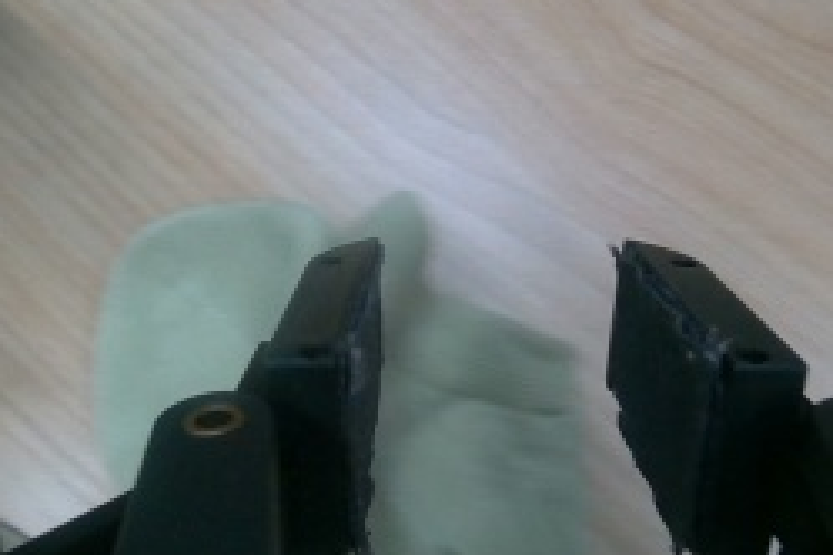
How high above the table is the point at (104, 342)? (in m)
Its height is 0.000 meters.

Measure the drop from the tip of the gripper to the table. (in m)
The tips are 0.052 meters up.

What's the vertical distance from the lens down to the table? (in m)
The camera is at 0.159 meters.

